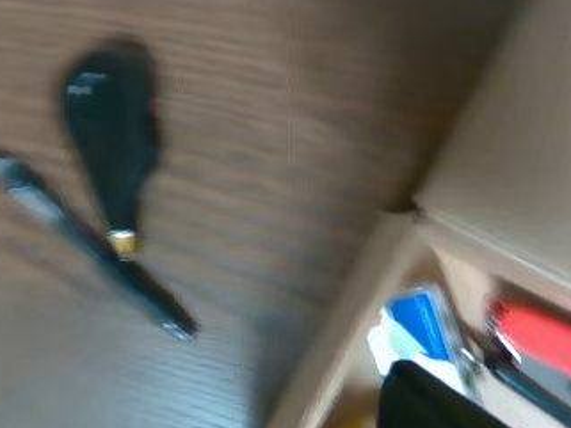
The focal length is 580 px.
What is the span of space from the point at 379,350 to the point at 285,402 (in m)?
0.048

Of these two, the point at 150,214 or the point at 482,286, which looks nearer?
the point at 482,286

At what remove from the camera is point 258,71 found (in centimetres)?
26.3

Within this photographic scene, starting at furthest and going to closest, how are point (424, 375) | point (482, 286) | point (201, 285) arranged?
point (201, 285) > point (482, 286) > point (424, 375)

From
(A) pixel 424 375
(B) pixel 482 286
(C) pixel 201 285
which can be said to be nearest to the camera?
(A) pixel 424 375

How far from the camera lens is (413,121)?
10.22 inches

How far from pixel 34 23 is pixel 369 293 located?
0.673 feet

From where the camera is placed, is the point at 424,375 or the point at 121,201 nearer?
the point at 424,375

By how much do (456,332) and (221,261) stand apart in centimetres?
10.0

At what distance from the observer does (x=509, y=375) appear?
0.246 m

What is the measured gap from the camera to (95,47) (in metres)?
0.268

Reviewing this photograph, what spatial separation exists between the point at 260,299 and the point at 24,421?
0.441 ft

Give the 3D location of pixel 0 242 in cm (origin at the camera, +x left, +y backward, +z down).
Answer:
(14.3, -27.2, 1.5)

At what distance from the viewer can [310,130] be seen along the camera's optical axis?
26.2cm

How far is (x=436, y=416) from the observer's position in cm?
8.0

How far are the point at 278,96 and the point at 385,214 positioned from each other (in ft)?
0.227

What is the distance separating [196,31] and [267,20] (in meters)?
0.033

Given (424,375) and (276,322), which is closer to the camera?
(424,375)

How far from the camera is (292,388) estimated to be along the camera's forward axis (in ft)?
0.864

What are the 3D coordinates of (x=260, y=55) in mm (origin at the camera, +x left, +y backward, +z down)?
(12, -263, -72)

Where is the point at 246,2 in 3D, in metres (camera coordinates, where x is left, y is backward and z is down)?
(0.018, -0.263, -0.098)

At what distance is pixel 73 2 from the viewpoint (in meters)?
0.268

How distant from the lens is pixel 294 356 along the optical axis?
264mm
